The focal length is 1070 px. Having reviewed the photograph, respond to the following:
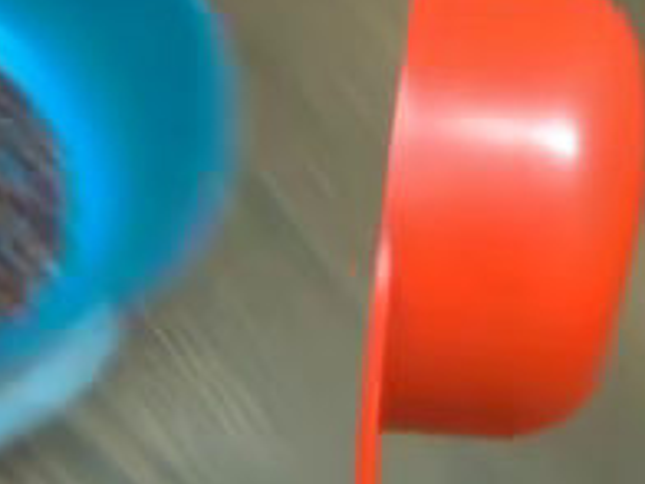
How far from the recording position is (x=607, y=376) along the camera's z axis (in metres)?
0.425

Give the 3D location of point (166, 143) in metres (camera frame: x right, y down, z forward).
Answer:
(-0.042, -0.026, 0.302)

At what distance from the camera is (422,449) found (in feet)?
1.244

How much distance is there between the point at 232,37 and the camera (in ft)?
1.441

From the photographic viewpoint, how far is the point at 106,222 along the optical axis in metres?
0.317

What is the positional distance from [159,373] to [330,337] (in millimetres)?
66

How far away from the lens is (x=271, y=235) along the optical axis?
39.9 centimetres

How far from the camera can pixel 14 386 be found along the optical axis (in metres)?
0.306

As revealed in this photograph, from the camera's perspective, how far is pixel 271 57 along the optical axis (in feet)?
1.450

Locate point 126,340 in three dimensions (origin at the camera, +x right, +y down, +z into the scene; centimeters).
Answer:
(-6.4, 3.3, 35.8)

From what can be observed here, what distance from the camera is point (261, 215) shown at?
402 millimetres

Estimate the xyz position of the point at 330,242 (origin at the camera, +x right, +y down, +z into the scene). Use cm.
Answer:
(0.4, 0.1, 40.8)

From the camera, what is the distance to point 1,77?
1.105ft
